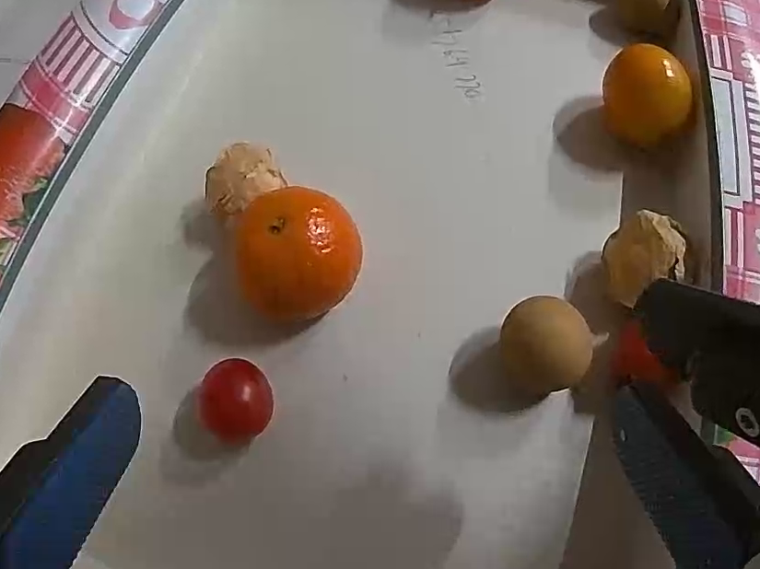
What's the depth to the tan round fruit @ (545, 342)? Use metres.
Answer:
0.143 m
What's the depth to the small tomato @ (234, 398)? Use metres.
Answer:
0.147 m
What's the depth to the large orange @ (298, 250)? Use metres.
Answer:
0.153 m
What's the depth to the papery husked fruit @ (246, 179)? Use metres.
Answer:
0.176 m
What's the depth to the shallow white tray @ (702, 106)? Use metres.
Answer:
0.166 m
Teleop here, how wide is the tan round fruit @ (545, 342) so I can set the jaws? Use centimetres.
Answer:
2.7 cm
